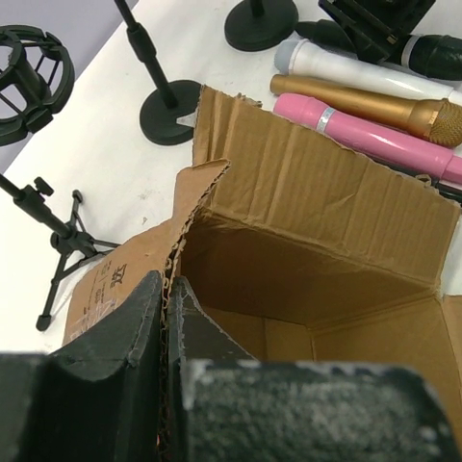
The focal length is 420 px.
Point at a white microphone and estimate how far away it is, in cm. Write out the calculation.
Position in the image: (305, 60)
Opposite edges: (276, 53), (453, 88)
Size in pixels = √((453 - 276)² + (88 - 53)²) = 180 px
Physical size ≈ 21.0 cm
Distance = focal length × physical size / size in pixels = 420 × 21.0 / 180 = 49.0 cm
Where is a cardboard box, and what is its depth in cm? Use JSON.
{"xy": [316, 233], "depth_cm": 24.8}
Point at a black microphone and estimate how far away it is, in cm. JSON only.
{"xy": [441, 57], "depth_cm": 45.5}
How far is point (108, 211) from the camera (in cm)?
56.6
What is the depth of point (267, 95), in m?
0.565
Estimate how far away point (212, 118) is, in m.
0.207
